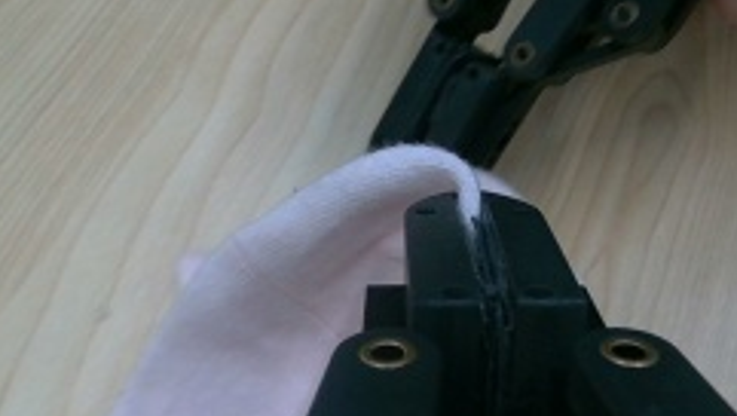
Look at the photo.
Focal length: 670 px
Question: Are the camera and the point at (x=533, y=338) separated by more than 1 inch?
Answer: Yes.

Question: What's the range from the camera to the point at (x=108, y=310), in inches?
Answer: About 6.8 inches from the camera.

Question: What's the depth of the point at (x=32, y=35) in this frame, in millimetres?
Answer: The depth is 231 millimetres.

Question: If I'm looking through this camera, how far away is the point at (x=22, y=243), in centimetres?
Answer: Approximately 18.7 centimetres.

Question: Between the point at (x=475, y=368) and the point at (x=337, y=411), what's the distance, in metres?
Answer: Around 0.024 metres.

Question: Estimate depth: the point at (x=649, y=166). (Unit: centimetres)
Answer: About 18.0 centimetres.

